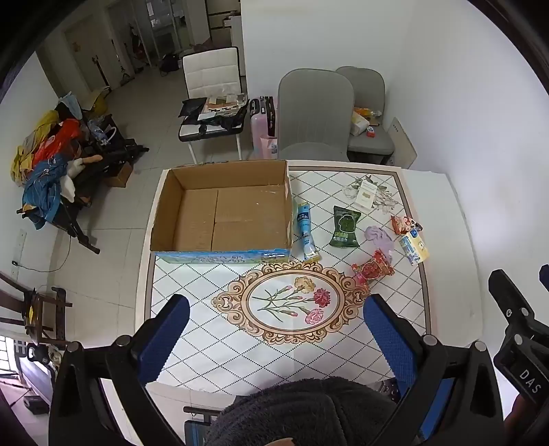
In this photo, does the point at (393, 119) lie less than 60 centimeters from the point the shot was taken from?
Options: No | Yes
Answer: No
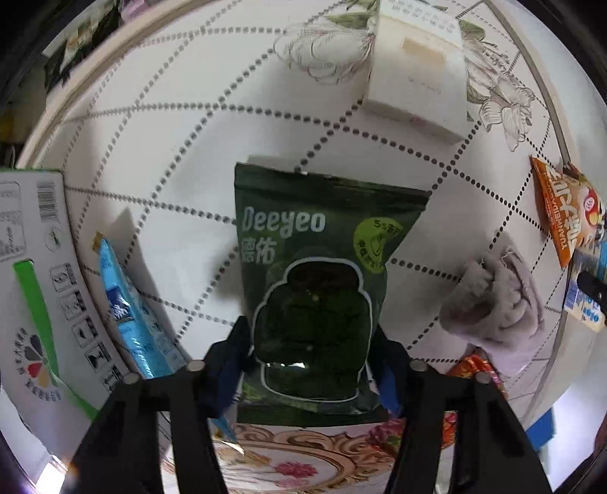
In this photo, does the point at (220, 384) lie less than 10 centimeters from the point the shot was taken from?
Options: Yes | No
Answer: Yes
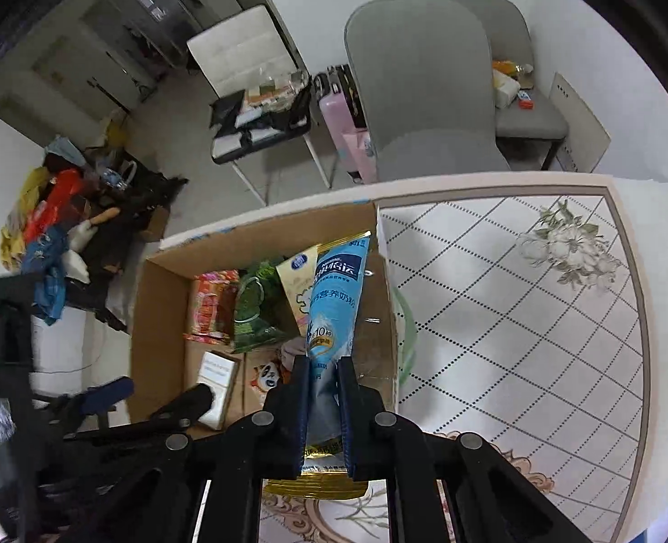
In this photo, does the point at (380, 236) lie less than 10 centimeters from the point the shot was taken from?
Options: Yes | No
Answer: No
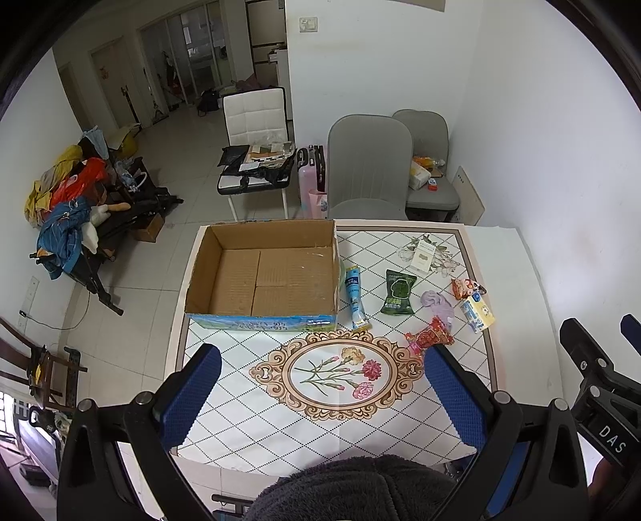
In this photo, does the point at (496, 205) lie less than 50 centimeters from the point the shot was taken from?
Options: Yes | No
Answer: No
